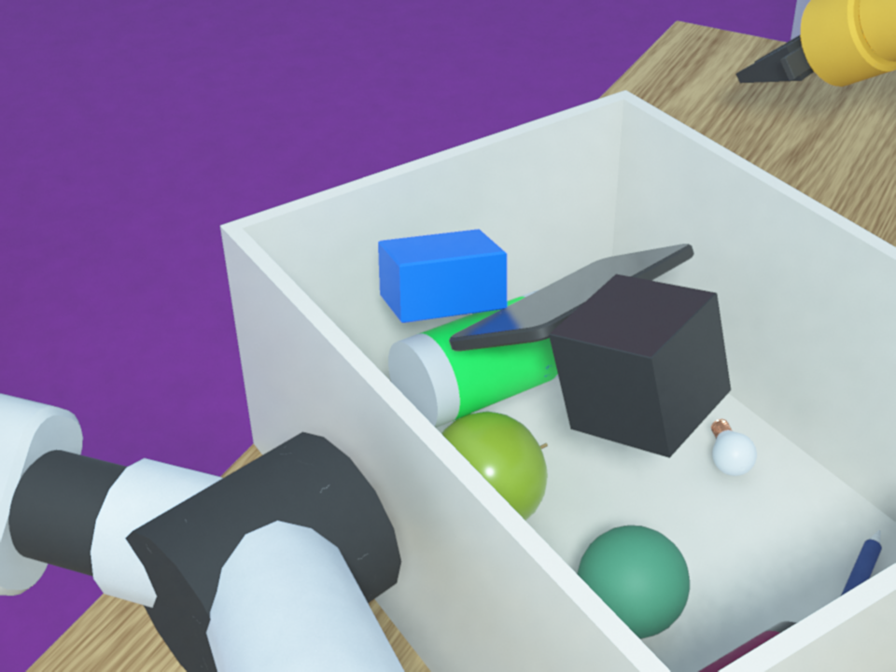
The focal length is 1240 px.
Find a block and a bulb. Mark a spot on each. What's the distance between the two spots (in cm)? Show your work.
Block: pixel (442, 274), depth ≈ 70.2 cm
Bulb: pixel (732, 450), depth ≈ 76.7 cm
Difference across the image ≈ 20.7 cm
Depth difference = 76.7 - 70.2 = 6.5 cm
Straight-line distance = √(difference across the image² + depth difference²) = √(20.7² + 6.5²) = 21.7 cm
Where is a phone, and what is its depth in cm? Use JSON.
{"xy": [564, 299], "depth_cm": 69.4}
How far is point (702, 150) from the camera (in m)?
0.78
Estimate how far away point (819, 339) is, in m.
0.75
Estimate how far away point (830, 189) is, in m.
1.06
